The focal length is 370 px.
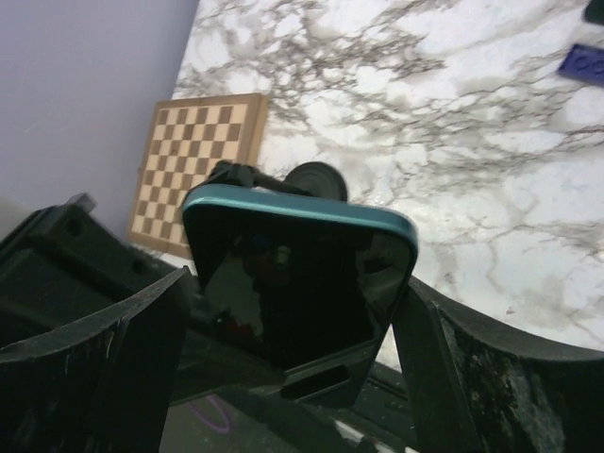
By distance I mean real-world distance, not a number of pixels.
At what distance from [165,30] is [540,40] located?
689 millimetres

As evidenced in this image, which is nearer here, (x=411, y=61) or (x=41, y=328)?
(x=41, y=328)

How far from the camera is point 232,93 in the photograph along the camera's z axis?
2.195 ft

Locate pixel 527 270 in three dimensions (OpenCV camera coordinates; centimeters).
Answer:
(23.2, 4.4, 38.2)

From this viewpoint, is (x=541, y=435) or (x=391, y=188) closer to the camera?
(x=541, y=435)

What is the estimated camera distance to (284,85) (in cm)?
60.5

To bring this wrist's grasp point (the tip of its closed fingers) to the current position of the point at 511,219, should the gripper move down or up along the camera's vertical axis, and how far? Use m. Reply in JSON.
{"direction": "up", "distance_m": 0.030}

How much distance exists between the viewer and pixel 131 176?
0.77 m

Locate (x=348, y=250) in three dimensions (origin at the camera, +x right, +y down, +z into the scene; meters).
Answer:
(0.013, 0.006, 0.108)

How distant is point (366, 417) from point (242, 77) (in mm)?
576

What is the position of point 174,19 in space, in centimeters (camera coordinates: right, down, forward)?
(-27.6, -44.3, 77.6)

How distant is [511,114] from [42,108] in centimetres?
71.4

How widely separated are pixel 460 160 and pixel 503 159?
4.6 centimetres

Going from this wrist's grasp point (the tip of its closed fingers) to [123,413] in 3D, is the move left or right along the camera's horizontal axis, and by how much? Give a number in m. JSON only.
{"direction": "left", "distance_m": 0.041}

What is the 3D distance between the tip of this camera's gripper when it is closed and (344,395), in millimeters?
81

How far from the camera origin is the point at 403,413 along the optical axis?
1.410ft

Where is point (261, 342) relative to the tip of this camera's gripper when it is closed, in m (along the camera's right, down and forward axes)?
(-0.012, 0.029, 0.010)

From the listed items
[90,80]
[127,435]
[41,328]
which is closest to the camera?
[127,435]

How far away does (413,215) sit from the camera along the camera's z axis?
45.6 cm

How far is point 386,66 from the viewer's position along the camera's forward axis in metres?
0.51

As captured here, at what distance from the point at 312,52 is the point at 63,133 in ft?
1.51

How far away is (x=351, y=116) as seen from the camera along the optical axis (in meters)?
0.53

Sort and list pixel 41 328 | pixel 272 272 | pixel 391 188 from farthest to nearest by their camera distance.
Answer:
1. pixel 391 188
2. pixel 41 328
3. pixel 272 272

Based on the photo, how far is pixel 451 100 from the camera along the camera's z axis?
1.483 feet

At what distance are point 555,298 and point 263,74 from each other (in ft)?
1.76

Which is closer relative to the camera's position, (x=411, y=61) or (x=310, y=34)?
(x=411, y=61)

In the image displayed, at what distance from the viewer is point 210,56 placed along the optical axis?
72.1 cm
